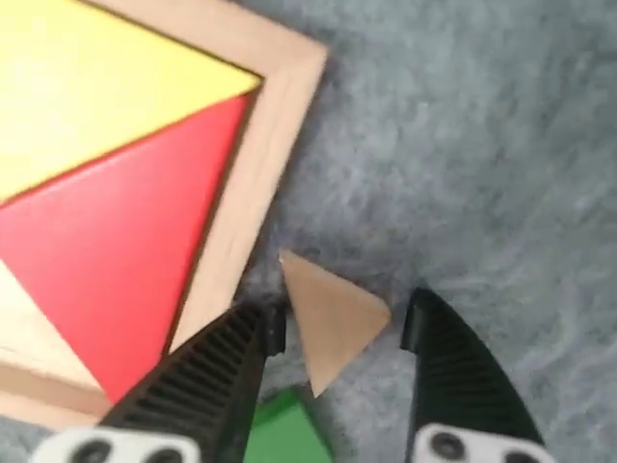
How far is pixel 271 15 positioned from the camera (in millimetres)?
92

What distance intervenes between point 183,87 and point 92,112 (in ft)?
0.065

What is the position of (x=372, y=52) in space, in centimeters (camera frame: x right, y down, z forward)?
(1.5, -3.7, 9.4)

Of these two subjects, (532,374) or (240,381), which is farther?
(532,374)

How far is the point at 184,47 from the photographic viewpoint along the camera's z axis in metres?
0.086

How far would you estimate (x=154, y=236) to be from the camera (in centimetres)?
10.1

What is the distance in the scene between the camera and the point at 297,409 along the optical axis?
0.127 metres

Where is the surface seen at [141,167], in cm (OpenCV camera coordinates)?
(-3.5, -1.3, 9.5)

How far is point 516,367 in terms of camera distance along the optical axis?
12.6 centimetres

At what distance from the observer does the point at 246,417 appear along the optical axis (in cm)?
9.8

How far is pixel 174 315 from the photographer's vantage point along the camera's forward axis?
0.367ft

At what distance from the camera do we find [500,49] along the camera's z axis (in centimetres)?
9.4

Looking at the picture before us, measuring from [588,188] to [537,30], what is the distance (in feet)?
0.130

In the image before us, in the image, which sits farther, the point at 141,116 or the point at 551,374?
the point at 551,374

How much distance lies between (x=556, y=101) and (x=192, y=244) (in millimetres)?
89

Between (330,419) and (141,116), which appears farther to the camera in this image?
(330,419)

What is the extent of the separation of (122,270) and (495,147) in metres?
0.092

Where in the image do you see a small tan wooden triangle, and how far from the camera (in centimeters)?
(334, 323), 11.5 centimeters
